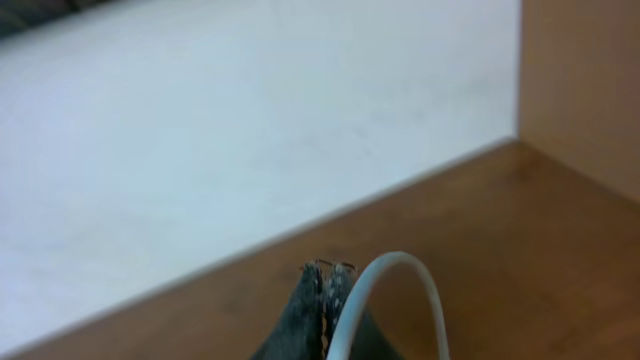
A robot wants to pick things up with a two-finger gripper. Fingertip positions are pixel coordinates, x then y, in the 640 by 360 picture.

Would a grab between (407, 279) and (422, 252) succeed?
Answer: Yes

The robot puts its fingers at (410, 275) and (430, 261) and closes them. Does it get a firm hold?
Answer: Yes

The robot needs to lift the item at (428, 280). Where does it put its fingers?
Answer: [[410, 274], [427, 260]]

